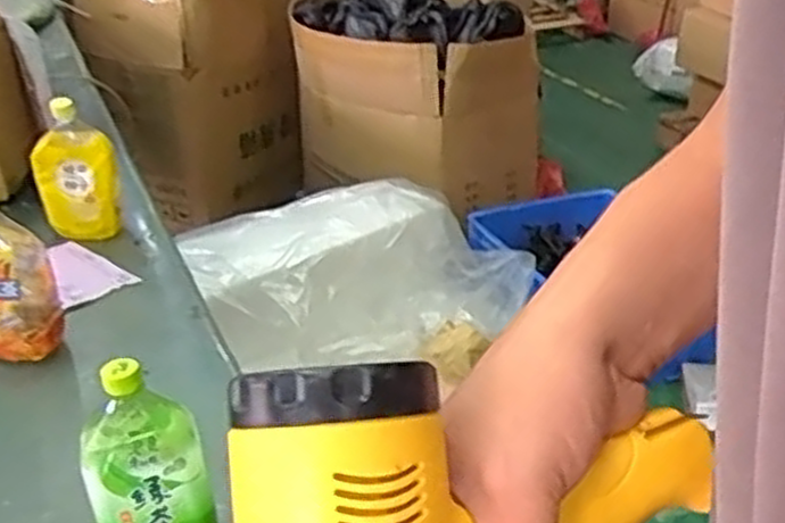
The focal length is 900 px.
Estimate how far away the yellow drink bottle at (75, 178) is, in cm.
133.0
